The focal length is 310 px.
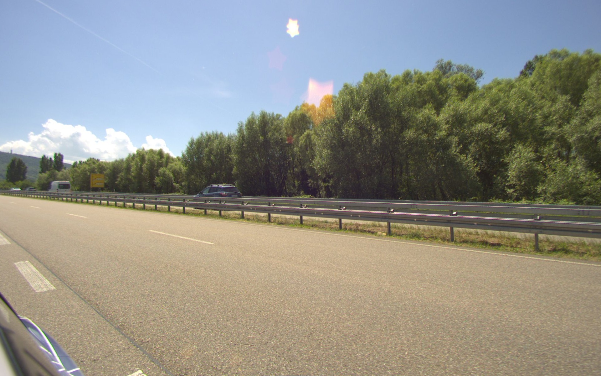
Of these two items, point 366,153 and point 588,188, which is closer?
point 588,188

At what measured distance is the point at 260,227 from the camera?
12.2 m

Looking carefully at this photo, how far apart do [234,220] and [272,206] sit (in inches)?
94.3

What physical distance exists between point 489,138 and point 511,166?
3592 millimetres

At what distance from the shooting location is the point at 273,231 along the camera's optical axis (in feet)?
36.3

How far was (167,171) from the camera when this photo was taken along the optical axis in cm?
5864

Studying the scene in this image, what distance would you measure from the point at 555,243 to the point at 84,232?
46.9ft

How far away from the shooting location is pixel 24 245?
8336 mm

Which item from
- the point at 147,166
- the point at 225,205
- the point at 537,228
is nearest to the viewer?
the point at 537,228

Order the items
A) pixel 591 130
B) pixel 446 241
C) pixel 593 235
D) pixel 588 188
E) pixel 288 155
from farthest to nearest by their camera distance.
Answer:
pixel 288 155, pixel 591 130, pixel 588 188, pixel 446 241, pixel 593 235

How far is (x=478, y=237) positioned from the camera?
915cm

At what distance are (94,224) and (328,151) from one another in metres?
20.4

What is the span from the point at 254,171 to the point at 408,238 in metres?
33.9

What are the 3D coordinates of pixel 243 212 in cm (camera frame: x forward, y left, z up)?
(1590, 266, -126)

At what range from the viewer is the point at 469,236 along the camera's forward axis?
9.36m

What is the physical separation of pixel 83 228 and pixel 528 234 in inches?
600

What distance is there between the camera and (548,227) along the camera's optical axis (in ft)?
24.6

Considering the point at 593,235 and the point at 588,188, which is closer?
the point at 593,235

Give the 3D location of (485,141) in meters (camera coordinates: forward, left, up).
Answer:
(28.14, -17.09, 3.95)

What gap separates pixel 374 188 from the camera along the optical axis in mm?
29511

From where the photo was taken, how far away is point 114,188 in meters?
77.5

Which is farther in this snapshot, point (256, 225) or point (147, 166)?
point (147, 166)

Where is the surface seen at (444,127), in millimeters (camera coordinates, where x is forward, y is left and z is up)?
(26862, -12815, 4984)
